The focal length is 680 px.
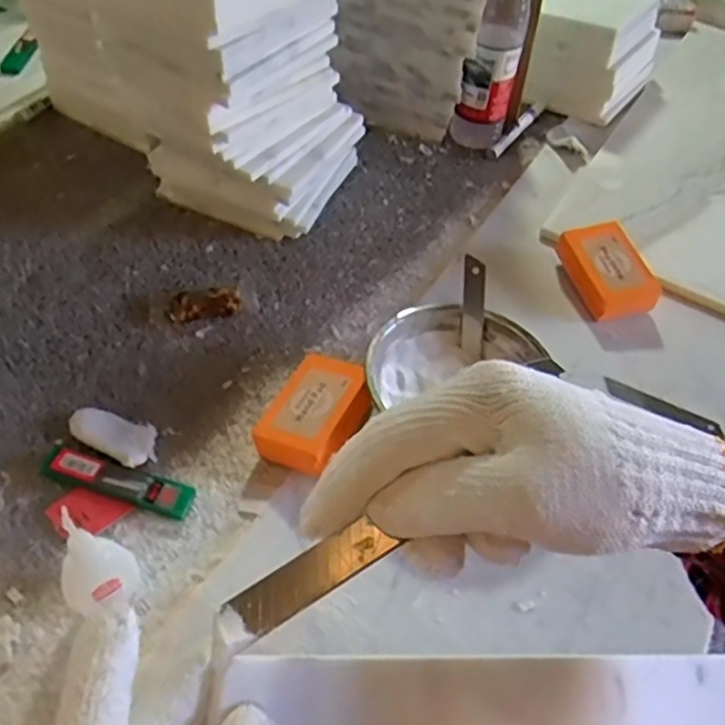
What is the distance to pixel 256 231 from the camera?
2.315ft

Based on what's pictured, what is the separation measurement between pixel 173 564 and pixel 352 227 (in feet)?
1.312

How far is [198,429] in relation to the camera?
546mm

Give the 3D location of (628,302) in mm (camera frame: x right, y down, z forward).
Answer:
(248, -56, 636)

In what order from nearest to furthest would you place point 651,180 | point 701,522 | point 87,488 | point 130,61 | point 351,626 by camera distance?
1. point 701,522
2. point 351,626
3. point 87,488
4. point 130,61
5. point 651,180

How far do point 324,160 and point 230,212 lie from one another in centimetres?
11.2

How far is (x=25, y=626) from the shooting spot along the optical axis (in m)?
0.439

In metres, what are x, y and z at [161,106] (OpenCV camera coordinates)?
(-0.189, -0.241, 0.631)

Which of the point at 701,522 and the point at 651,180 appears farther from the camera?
the point at 651,180

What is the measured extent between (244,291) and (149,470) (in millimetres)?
194

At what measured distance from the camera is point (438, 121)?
2.720ft

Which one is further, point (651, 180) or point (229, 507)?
point (651, 180)

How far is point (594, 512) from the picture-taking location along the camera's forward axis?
22.4cm

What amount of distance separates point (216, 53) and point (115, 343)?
25.8 centimetres

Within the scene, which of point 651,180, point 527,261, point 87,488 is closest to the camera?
point 87,488

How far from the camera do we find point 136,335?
1.977 feet

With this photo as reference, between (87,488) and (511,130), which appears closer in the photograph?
(87,488)

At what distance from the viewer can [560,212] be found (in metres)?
0.741

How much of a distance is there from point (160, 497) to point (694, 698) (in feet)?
1.219

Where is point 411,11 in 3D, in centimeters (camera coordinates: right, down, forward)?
(5.4, -39.0, 74.5)

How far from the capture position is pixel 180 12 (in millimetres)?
525

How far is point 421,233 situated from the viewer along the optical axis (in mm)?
728

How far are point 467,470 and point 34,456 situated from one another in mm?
406
